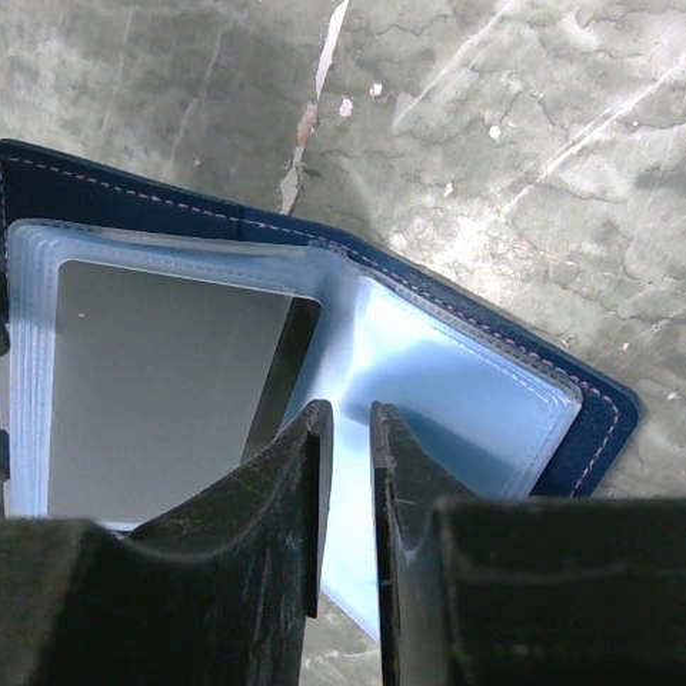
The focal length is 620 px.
Would the NumPy slice img[:, img.shape[1] // 2:] include the wallet at (210, 313)? No
Would shoving the wallet at (210, 313) rightward bring it closer to the middle of the picture? Yes
To move the grained navy cover at (46, 185) toward the frame edge it is already nearest, should the wrist yaw left or right? Right
